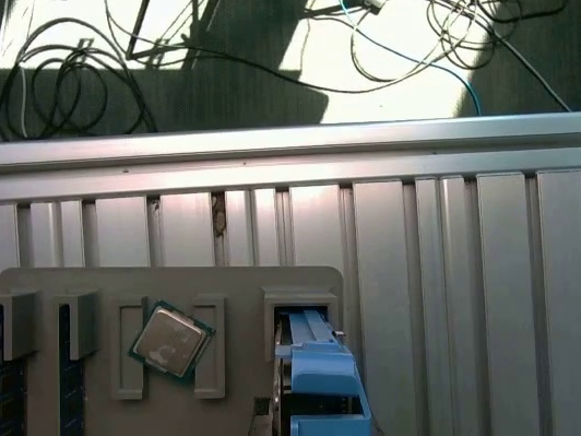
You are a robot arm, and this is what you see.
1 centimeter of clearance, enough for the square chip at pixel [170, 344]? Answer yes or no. no
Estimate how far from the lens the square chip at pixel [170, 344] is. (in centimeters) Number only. 24.6
